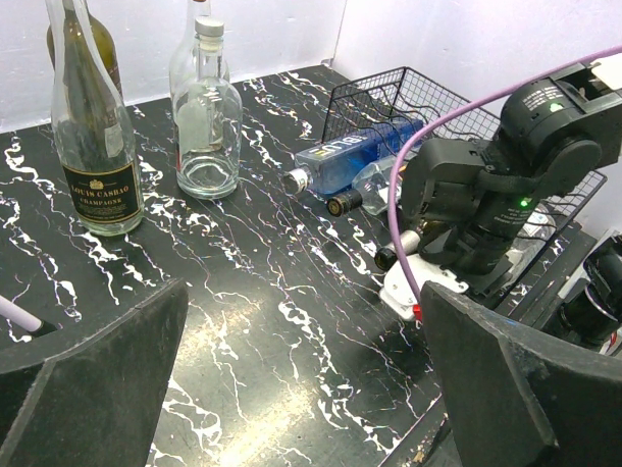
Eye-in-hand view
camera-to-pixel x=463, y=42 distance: 80 cm
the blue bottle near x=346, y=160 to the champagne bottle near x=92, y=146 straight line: 35 cm
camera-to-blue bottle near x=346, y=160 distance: 63 cm
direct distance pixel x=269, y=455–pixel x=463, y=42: 81 cm
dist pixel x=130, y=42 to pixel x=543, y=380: 79 cm
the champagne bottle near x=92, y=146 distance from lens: 42 cm
